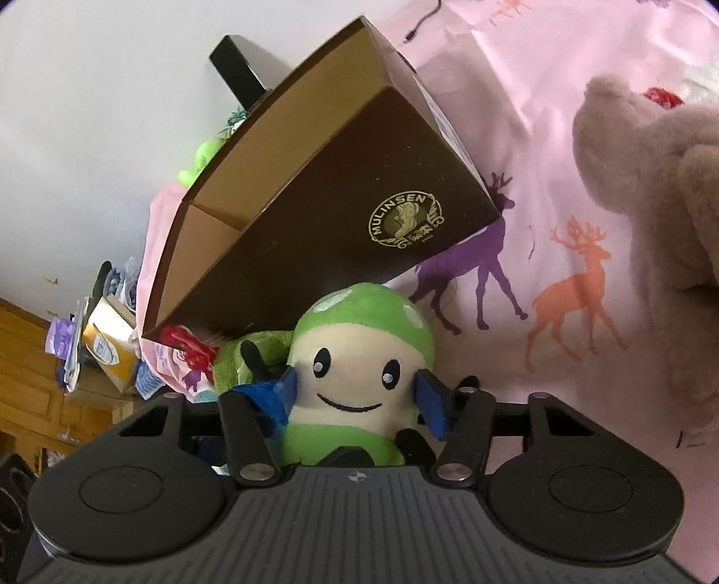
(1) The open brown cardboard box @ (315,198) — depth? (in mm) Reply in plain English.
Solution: It's about 155 mm away.
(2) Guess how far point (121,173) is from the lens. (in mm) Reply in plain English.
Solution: Maybe 709 mm.
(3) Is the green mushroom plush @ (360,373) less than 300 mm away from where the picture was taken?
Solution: yes
